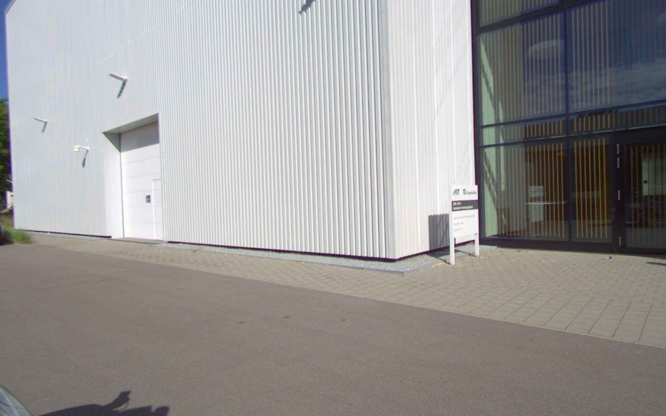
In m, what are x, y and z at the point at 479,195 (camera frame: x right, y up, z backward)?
(3.12, 0.26, -8.69)

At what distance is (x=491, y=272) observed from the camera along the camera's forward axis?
6.91 meters

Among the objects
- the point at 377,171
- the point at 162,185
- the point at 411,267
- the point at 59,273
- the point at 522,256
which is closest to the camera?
the point at 411,267

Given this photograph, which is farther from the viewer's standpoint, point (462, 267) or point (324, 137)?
point (324, 137)

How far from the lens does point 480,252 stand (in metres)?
8.70

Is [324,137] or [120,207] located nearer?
[324,137]

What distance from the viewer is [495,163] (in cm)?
1150

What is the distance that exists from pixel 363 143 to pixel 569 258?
457 cm

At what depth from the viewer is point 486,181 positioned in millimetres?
10532

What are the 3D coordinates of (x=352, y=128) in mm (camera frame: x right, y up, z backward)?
(397, 1570, -8367)

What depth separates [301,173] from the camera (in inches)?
368

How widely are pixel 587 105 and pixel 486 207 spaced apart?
10.3 ft

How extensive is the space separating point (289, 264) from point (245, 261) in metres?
1.30

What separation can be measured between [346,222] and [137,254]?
22.3ft

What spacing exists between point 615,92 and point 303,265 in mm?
7387

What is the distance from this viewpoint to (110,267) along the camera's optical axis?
31.9 ft

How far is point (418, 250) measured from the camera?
27.2 ft

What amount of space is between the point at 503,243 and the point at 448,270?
355cm

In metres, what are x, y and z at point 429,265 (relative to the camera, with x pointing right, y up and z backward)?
(1.82, -1.05, -7.77)

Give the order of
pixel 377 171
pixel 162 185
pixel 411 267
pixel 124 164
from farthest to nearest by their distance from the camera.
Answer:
pixel 124 164 > pixel 162 185 > pixel 377 171 > pixel 411 267

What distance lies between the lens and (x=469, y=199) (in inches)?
324

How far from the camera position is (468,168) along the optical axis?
10241 mm

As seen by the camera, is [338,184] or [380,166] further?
[338,184]
